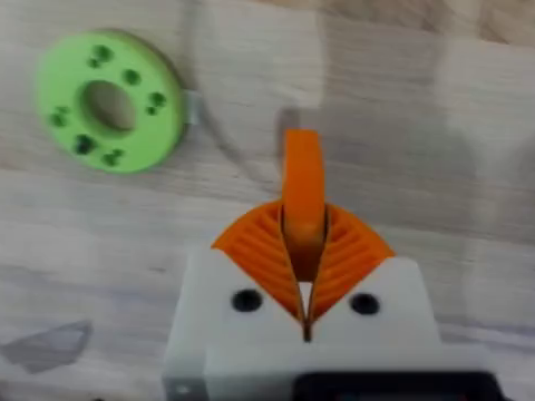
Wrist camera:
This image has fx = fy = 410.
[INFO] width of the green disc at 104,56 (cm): 9.0
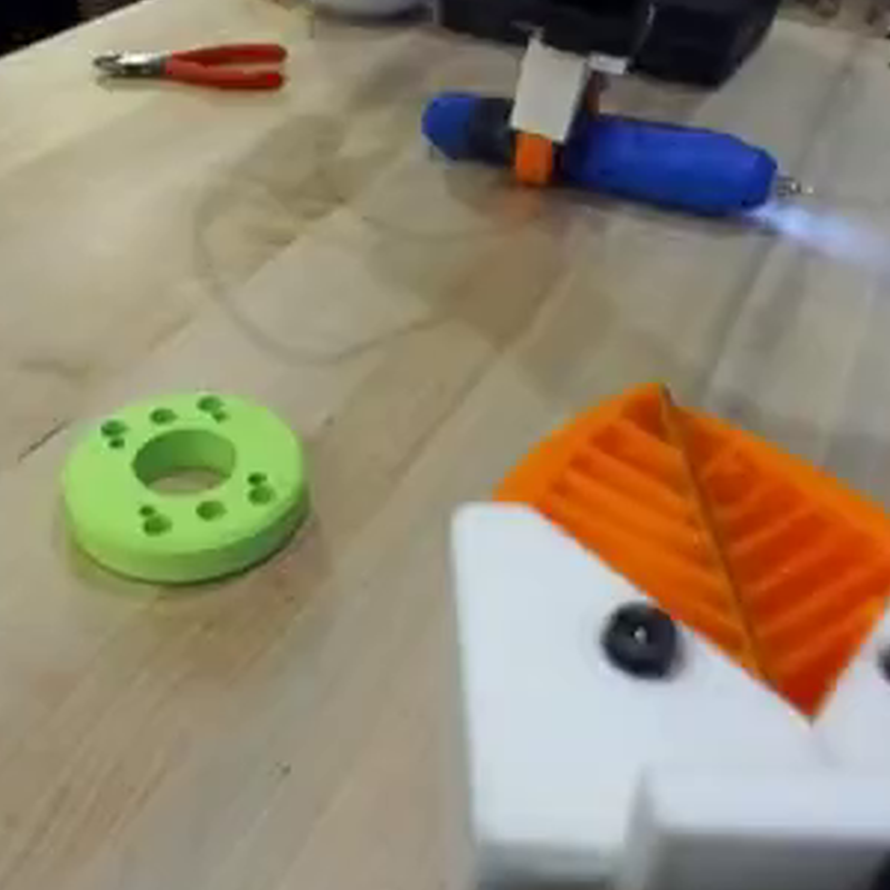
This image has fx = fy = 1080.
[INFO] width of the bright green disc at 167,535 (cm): 8.4
